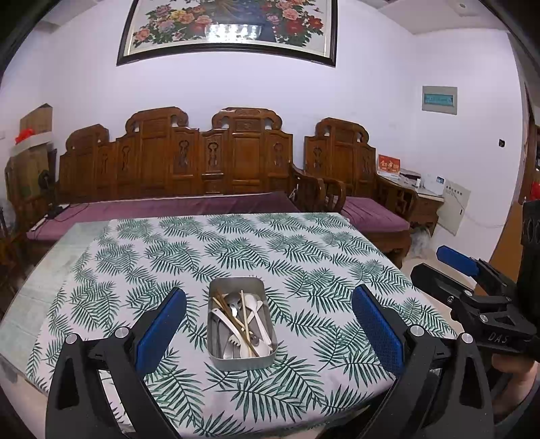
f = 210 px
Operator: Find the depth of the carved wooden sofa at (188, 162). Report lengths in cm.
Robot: Depth: 137.0 cm.
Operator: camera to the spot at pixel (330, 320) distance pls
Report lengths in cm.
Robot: It's roughly 43.0 cm from the lens.
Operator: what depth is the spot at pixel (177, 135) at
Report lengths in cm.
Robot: Approximately 130.1 cm.
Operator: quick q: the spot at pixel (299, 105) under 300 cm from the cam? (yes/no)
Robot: yes
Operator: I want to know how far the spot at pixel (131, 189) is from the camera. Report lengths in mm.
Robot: The camera is 1306 mm from the spot at pixel (131, 189).
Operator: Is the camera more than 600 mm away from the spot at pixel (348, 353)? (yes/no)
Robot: no
